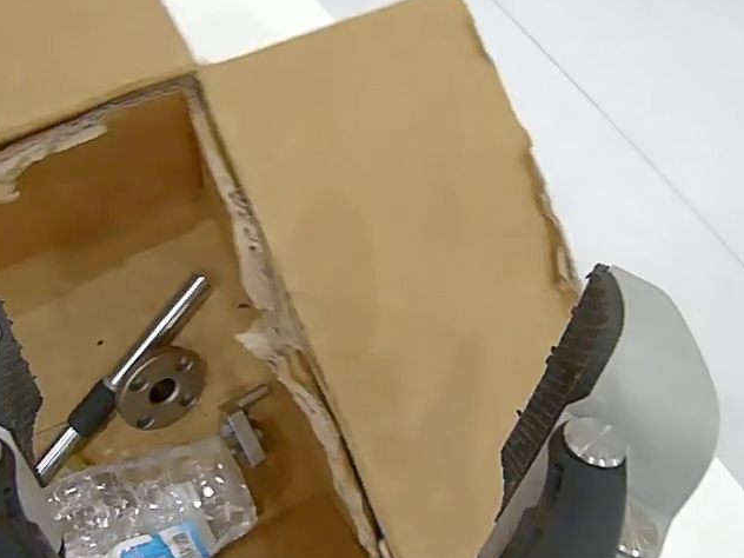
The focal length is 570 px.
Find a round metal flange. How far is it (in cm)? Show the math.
Location: (163, 385)
Endpoints: (128, 422), (195, 354)
Size in pixels = sqrt((195 - 128)^2 + (422 - 354)^2) = 95 px
Actual size: about 5.7 cm
Distance = focal length * actual size / size in pixels = 570 * 5.7 / 95 = 34.2 cm
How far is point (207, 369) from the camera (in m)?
0.370
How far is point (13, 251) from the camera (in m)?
0.346
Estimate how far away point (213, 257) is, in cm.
37.9
